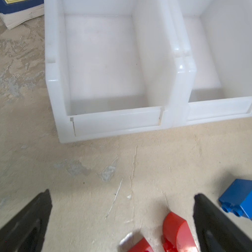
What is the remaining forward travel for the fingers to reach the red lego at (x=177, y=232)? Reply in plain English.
The approach-axis offset between the TCP and the red lego at (x=177, y=232) is 3.0 cm.
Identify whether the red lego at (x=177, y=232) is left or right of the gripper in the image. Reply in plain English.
The red lego at (x=177, y=232) lies to the gripper's right.
